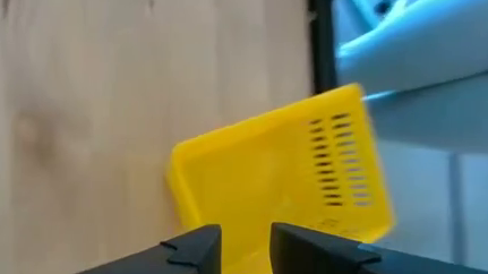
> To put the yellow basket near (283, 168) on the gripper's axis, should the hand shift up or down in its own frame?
It's down.
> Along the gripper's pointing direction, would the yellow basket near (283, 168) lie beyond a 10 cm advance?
yep
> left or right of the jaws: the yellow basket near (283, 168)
Hmm, right.
